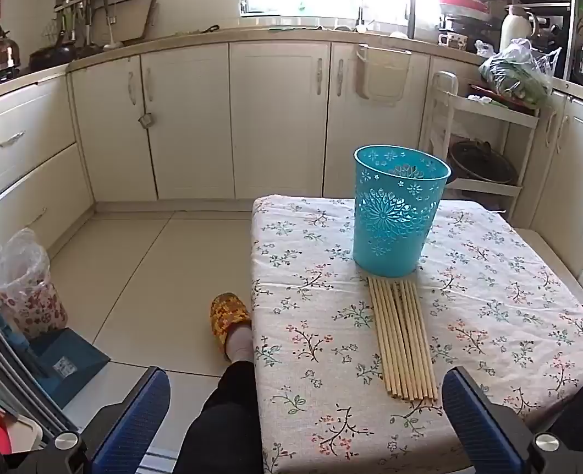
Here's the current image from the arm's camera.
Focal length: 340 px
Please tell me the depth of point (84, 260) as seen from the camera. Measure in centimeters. approx. 119.8 cm
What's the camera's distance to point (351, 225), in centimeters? approx. 58.2 cm
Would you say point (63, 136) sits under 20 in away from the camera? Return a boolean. false
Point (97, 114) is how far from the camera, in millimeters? approx. 1226 mm
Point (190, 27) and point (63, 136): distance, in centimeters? approx. 84.3 cm
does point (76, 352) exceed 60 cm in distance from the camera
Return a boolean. true
